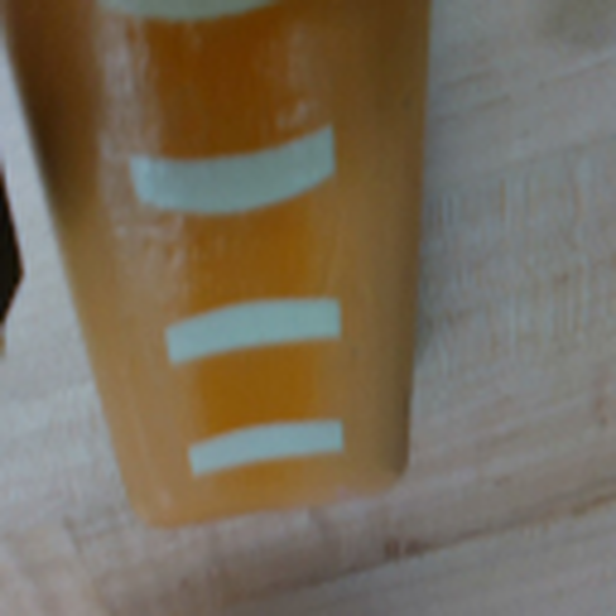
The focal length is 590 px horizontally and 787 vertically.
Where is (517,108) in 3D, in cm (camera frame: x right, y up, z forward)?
(3.0, 2.1, 8.6)

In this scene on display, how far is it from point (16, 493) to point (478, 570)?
9.8cm

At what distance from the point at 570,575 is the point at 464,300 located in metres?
0.070

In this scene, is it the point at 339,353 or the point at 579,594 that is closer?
the point at 339,353

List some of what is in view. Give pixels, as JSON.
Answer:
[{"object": "bread", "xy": [252, 267]}]

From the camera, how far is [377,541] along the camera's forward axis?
129mm

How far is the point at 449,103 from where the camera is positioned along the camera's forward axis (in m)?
0.084

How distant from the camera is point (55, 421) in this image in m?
0.106

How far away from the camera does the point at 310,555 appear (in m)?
0.129

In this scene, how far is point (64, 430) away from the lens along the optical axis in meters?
0.107

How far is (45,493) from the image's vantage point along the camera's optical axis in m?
0.114

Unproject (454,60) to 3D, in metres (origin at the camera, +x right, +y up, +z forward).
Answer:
(0.020, 0.025, 0.082)

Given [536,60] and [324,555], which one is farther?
[324,555]

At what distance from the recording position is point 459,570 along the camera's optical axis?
13.6 cm

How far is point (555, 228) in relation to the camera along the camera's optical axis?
0.312 feet

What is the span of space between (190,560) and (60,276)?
0.188 ft

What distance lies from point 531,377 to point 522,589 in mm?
51

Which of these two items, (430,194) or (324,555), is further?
(324,555)
